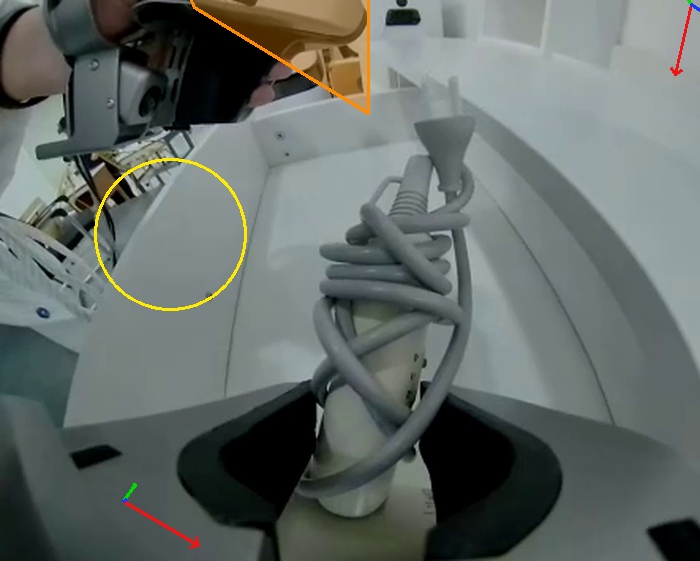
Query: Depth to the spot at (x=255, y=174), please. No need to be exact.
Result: It's 29 centimeters away.
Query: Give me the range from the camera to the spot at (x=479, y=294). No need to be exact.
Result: Depth: 18 centimeters.
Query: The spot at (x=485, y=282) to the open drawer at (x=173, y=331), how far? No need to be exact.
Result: It's about 24 centimeters.
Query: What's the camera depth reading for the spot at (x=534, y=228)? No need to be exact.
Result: Roughly 18 centimeters from the viewpoint.
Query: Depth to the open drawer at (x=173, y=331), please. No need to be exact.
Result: 14 centimeters or so.
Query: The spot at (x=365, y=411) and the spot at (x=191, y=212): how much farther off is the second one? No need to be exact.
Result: I'd say 9 centimeters.
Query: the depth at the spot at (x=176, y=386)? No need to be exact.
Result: It's roughly 13 centimeters from the lens.
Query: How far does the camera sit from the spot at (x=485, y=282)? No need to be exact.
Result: Depth: 19 centimeters.
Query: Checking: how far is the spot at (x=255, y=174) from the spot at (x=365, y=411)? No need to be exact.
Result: About 31 centimeters.
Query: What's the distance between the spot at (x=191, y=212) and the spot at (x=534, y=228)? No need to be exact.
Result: Straight line: 29 centimeters.
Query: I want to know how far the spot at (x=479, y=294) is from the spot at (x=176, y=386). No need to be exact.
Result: Close to 23 centimeters.
